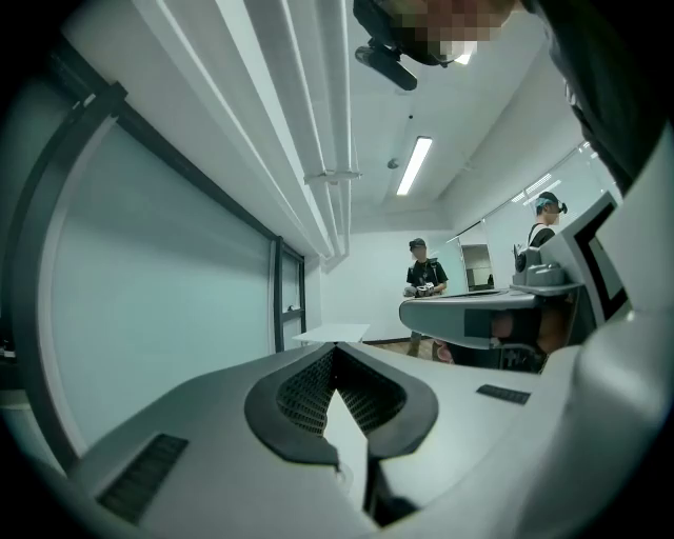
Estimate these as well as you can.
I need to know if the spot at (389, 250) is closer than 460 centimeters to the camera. Yes
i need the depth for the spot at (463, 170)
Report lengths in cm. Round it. Approx. 251 centimeters
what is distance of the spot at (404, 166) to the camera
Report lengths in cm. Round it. Approx. 248 centimeters
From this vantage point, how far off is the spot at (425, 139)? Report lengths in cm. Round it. Approx. 143 centimeters
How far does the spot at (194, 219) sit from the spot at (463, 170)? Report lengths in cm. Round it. Approx. 430 centimeters
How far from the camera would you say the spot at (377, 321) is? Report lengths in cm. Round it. Approx. 321 centimeters
